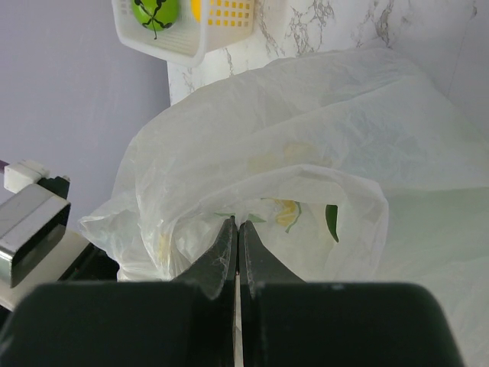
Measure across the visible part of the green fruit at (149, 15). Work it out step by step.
Physical size: about 7.6 cm
Opposite edges: (134, 15), (177, 15)
Size in the image = 177 - 134 = 43 px
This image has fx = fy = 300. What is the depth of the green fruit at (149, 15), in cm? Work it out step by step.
Depth = focal length * physical size / size in the image = 300 * 7.6 / 43 = 53.0 cm
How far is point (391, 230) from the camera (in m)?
0.260
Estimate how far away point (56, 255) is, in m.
0.174
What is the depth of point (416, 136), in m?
0.238
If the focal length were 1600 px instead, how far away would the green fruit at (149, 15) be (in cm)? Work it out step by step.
Depth = focal length * physical size / size in the image = 1600 * 7.6 / 43 = 282.8 cm
